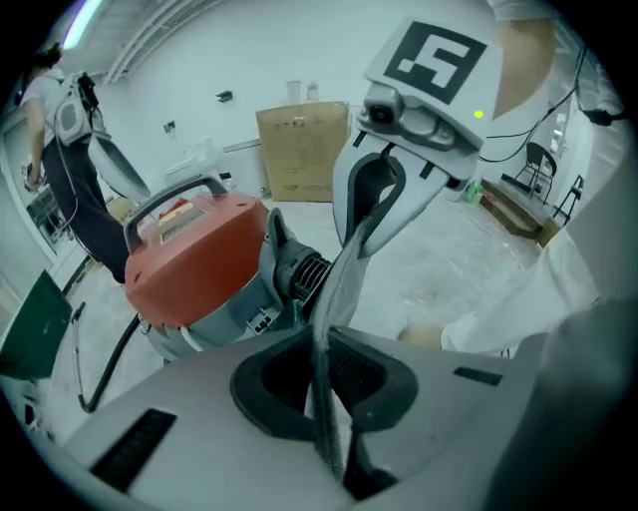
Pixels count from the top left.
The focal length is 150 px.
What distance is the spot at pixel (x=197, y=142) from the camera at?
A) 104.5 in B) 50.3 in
B) 50.3 in
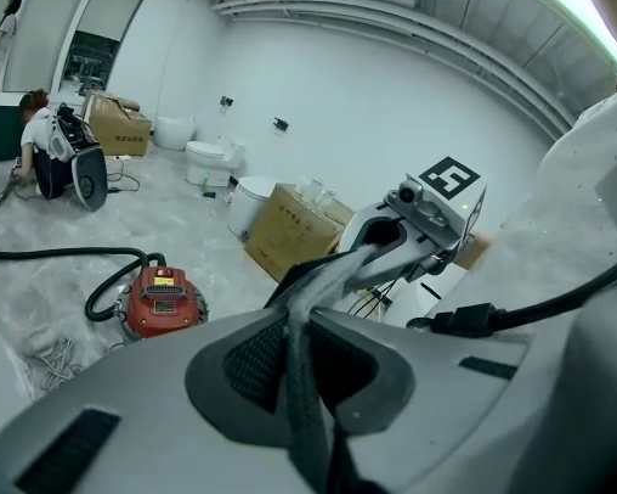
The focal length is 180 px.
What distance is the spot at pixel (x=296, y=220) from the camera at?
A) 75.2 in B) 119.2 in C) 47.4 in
C) 47.4 in
